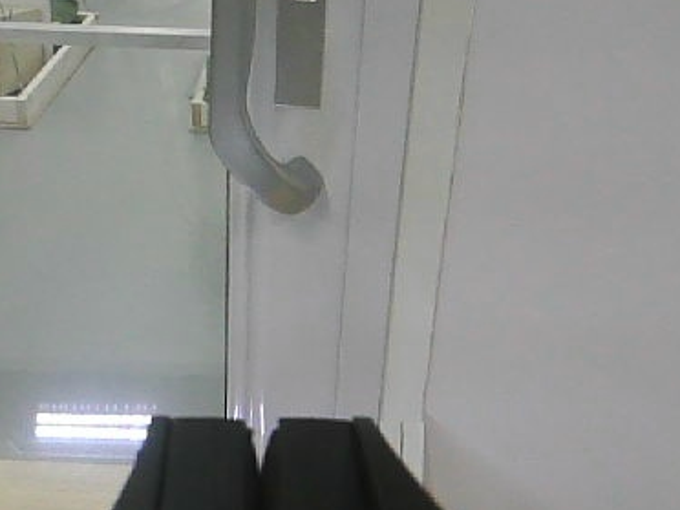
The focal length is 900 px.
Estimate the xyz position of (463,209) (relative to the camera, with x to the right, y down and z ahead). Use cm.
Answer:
(7.7, -2.9, 57.6)

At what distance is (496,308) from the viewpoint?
0.610m

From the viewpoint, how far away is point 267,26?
0.500 m

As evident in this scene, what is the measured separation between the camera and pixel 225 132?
1.574ft

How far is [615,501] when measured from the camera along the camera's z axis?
68.7 centimetres

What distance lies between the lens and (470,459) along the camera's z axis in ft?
2.177

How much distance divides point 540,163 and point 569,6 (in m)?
0.095

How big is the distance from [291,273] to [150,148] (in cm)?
11.9

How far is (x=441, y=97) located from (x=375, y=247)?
0.101 metres

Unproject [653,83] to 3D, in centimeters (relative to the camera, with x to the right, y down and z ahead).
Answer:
(18.2, -10.1, 54.7)

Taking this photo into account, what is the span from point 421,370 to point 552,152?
0.171 metres

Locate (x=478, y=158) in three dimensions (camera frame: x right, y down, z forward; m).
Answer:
(0.084, -0.060, 0.561)

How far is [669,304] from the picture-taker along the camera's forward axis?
616mm

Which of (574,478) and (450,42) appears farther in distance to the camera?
(574,478)

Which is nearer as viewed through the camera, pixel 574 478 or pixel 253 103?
pixel 253 103

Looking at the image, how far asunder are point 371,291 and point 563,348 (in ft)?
0.462

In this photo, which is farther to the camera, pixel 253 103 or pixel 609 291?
pixel 609 291

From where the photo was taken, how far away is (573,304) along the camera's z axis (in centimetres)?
61.2

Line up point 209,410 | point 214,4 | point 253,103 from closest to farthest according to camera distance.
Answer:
point 214,4
point 253,103
point 209,410

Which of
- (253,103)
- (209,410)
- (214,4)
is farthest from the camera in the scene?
(209,410)

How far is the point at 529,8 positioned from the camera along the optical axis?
0.522 meters

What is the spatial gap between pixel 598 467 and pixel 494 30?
33.1cm

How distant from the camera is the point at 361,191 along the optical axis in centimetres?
55.3
